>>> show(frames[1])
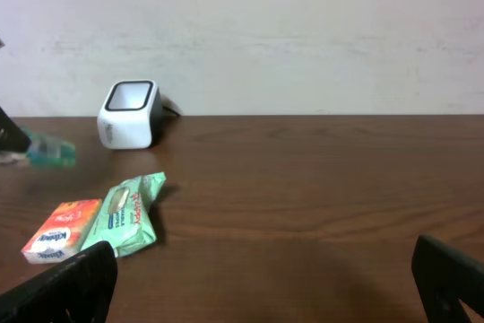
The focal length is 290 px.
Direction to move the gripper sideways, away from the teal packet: right.
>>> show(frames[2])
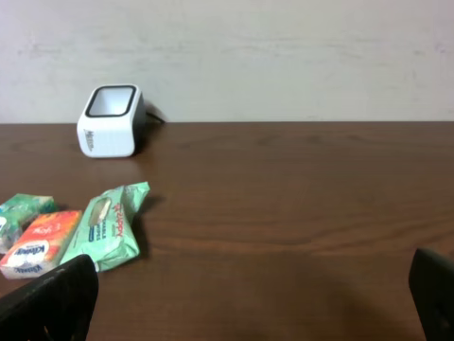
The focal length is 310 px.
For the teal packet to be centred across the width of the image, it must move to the right.
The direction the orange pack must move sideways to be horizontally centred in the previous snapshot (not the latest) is right.
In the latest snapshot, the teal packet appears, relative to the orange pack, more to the right.
